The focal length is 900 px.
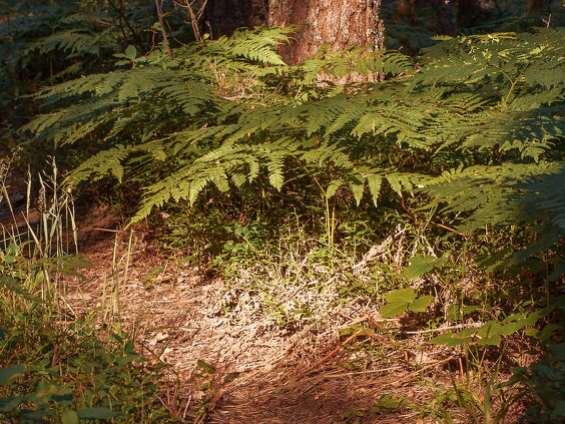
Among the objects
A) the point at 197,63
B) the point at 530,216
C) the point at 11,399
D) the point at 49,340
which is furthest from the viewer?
the point at 197,63

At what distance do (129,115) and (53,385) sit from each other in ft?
8.50

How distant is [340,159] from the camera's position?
4.60m

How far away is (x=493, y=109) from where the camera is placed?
15.1ft

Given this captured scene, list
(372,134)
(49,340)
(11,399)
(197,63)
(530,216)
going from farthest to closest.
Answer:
1. (197,63)
2. (372,134)
3. (49,340)
4. (530,216)
5. (11,399)

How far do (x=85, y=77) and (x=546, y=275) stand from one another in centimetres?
308

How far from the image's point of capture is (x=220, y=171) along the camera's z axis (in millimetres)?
4768

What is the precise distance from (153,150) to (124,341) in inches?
53.8

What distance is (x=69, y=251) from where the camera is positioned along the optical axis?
232 inches

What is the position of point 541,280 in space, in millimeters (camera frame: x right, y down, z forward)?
(1247, 328, 4292)

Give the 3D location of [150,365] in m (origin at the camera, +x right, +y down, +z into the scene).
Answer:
(-0.62, 0.73, 4.29)

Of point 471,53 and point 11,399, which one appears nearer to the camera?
point 11,399

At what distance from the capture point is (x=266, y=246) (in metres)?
5.24

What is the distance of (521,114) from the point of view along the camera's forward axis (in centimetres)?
423

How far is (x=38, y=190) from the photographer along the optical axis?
7199 mm

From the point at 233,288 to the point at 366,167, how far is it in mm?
1068

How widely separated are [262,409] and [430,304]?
37.4 inches

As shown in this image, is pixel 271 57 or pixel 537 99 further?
pixel 271 57

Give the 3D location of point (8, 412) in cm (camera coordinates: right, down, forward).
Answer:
(-87, 64, 289)

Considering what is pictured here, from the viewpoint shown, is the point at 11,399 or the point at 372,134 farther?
the point at 372,134

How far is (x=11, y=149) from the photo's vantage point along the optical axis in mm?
7251

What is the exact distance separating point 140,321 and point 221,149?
1010mm

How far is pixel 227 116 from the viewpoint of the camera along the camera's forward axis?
5.29 m
